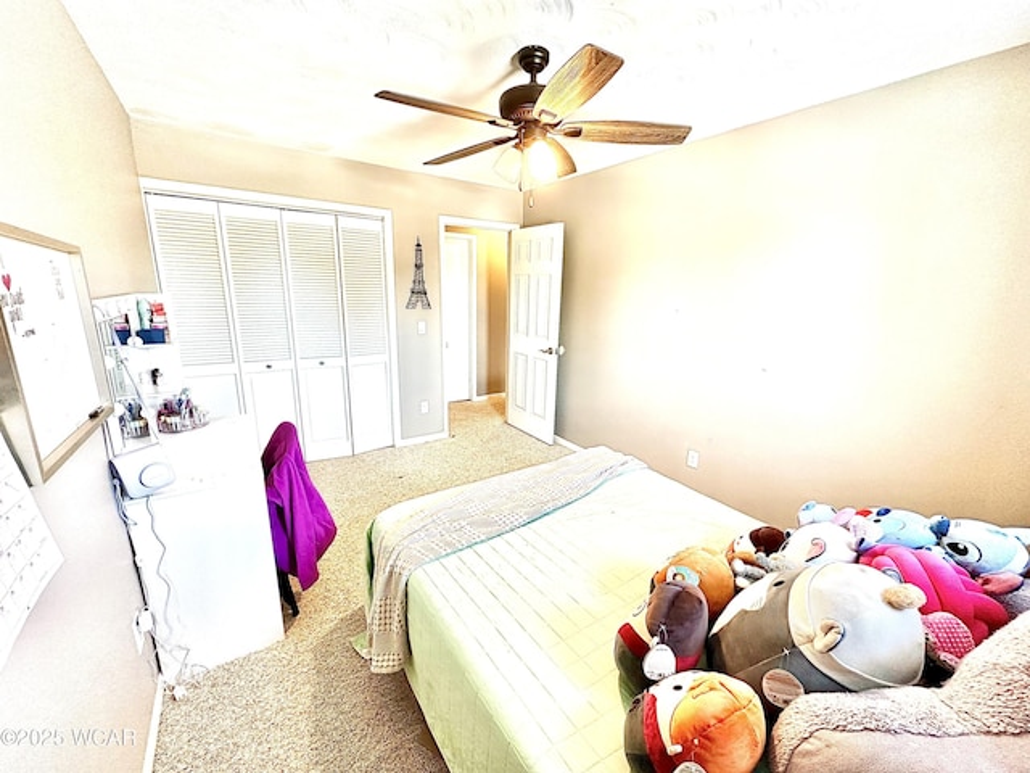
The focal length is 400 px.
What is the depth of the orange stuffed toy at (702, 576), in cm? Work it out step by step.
Endpoints: (665, 561), (734, 596)
Actual size ≈ 19.6 cm
Size in pixels = √((734 − 665)² + (596 − 561)²) = 77 px
Distance = focal length × actual size / size in pixels = 400 × 19.6 / 77 = 101.8 cm
